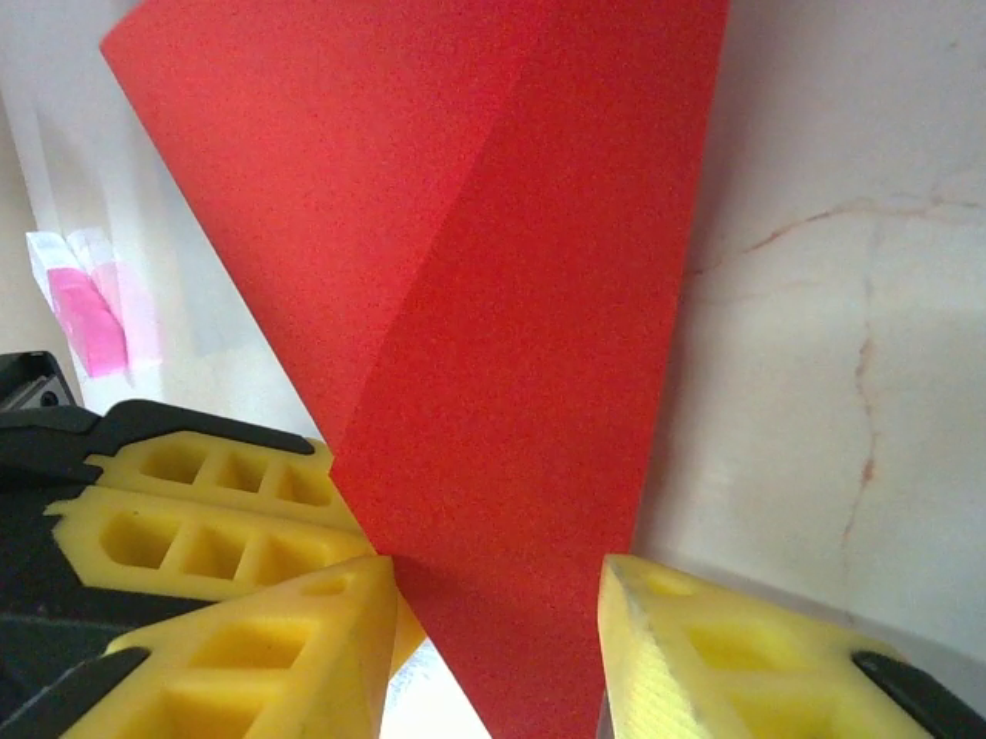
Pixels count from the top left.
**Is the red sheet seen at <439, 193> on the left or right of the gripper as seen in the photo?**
Left

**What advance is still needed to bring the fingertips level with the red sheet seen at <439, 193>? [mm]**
~40 mm

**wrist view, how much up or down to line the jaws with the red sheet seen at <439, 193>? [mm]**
52 mm up

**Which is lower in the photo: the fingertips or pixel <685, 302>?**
The fingertips

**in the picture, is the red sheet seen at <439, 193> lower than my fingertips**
No

